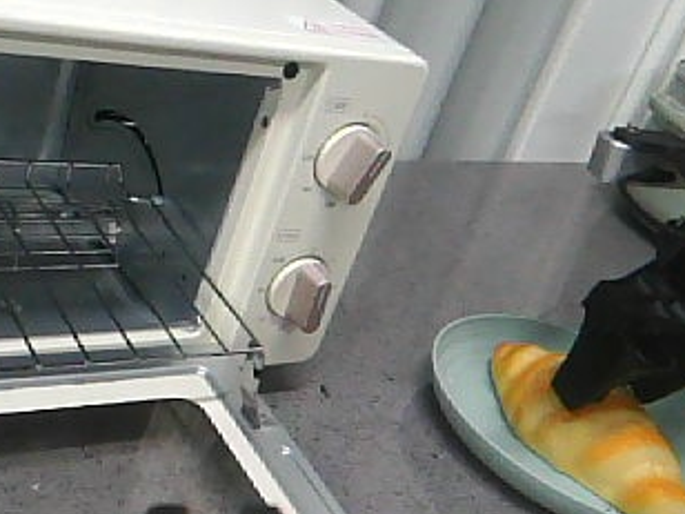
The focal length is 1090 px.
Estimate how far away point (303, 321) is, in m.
0.544
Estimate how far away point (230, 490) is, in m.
0.511
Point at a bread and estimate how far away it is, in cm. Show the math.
Pixel: (606, 441)
Endpoints: (570, 474), (627, 389)
Span in the image = sqrt((627 - 570)**2 + (474 - 389)**2) = 102 px
Real span ~ 5.9 cm
Distance from the camera = focal length * real span / span in the image = 1090 * 5.9 / 102 = 63.0 cm
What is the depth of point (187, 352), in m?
0.537
